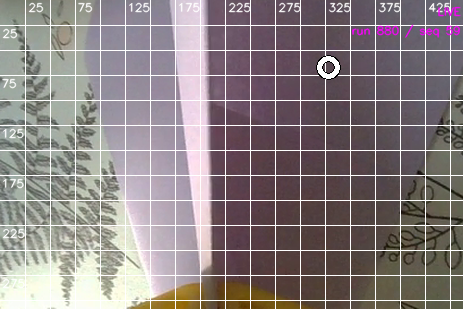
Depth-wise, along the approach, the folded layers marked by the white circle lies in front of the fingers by 0.02 meters.
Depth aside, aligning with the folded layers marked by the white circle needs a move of 0.02 meters right and 0.05 meters up.
